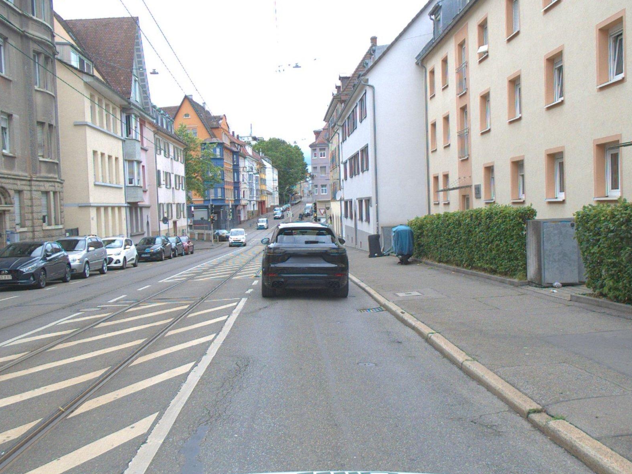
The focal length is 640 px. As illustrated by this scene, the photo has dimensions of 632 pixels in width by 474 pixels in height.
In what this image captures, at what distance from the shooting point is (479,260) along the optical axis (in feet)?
56.1

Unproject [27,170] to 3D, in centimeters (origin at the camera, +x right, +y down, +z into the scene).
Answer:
(-1353, -296, 3014)

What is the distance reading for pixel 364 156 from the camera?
127 feet

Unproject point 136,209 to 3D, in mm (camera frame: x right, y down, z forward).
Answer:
(-14063, -2077, 50522)

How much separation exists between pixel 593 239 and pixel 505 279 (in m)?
4.27

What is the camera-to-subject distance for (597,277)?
10514 mm

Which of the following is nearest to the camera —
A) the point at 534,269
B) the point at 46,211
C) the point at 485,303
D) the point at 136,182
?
the point at 485,303

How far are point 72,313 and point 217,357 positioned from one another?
22.0 ft

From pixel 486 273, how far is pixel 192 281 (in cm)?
981

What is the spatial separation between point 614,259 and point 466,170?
18.3 m

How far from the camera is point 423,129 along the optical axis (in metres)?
35.3

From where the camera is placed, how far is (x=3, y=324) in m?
12.2

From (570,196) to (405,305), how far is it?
797 cm

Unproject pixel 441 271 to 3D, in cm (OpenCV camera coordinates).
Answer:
(370, 98, 1903)

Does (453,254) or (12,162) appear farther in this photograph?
(12,162)

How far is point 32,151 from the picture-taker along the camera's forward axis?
100.0 feet

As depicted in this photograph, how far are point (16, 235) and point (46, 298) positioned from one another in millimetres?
7931

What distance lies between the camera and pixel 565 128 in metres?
17.6

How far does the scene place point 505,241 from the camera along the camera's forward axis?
14.7 m

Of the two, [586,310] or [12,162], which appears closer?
[586,310]

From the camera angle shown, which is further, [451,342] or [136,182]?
[136,182]

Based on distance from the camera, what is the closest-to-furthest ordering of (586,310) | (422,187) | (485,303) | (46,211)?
(586,310) < (485,303) < (46,211) < (422,187)

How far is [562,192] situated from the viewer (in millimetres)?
18707
